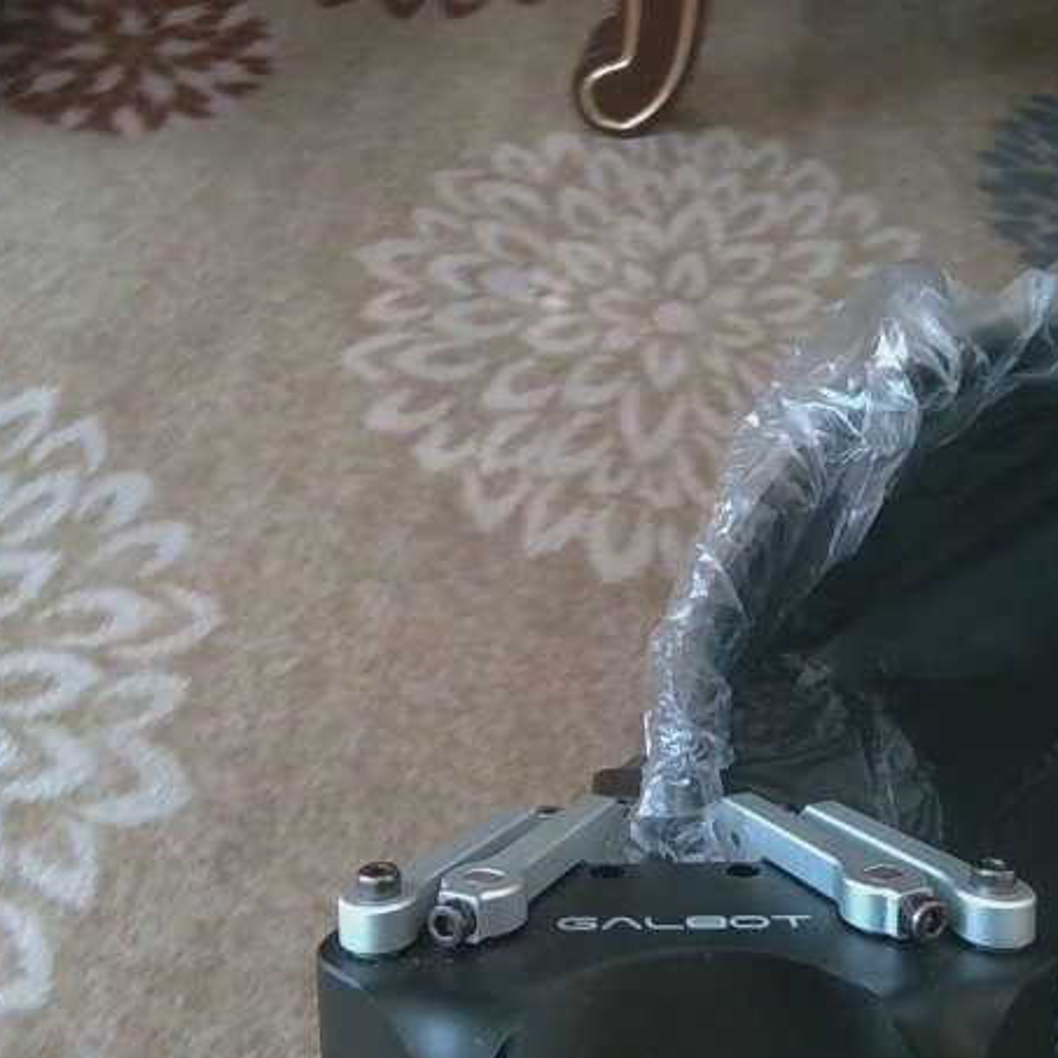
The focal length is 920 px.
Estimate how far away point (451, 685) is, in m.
0.504
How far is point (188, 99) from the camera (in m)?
0.717
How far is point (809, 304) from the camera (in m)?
0.675
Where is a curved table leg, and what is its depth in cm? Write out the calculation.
Pixel: (641, 47)
Endpoints: (589, 40), (684, 78)
Span in the image = sqrt((684 - 589)^2 + (78 - 40)^2) = 102 px
Actual span: about 8.2 cm
Depth = focal length * actual span / span in the image = 920 * 8.2 / 102 = 74.0 cm
